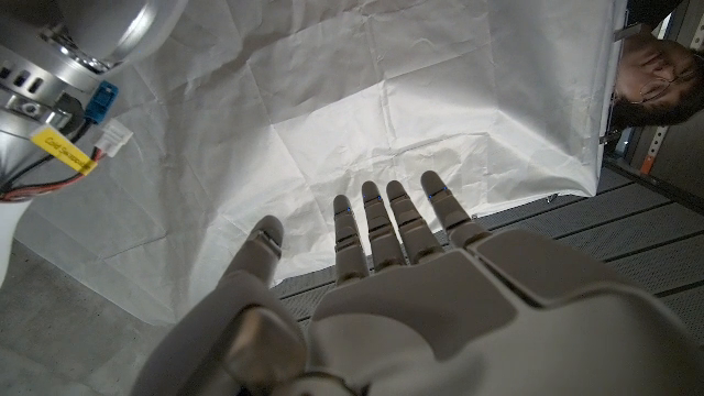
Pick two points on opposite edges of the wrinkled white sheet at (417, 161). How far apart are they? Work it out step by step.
True span ≈ 128.2 cm
Edges: (106, 161), (600, 161)
Apparent span = 600 − 106 = 494 px
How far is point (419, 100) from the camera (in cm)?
52.0
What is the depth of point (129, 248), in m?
0.78
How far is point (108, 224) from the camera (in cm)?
72.5
